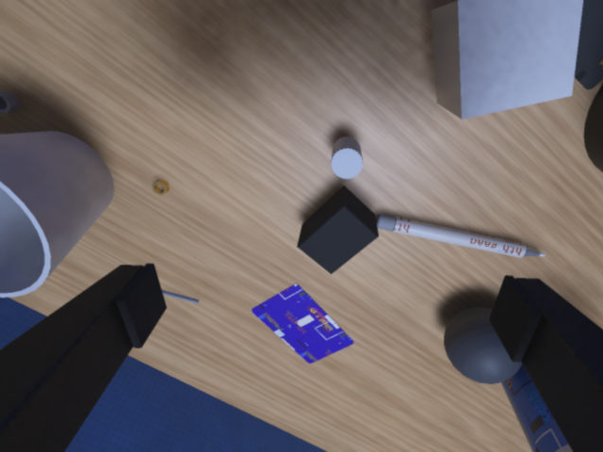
**Which lies at the greater depth: the point at column 470, row 320 or the card near column 302, row 324?**
Ranking the point at column 470, row 320 and the card near column 302, row 324 by depth, the farther comes out as the card near column 302, row 324.

**What's the camera depth reading for the point at column 432, row 268? Round it.**
The camera sees the point at column 432, row 268 at a depth of 10 inches.

**what is distance of the block near column 337, row 231 to the camera
Round it.**
Looking through the camera, the block near column 337, row 231 is about 8 inches away.

**So how far away from us is the ball near column 478, row 347 in this picture? Round it.**
The ball near column 478, row 347 has a depth from the camera of 9 inches.

**With the cap near column 347, row 157 as zero, what's the depth of the point at column 185, row 231? Round it.**
The point at column 185, row 231 is farther from the camera than the cap near column 347, row 157 by 3 inches.

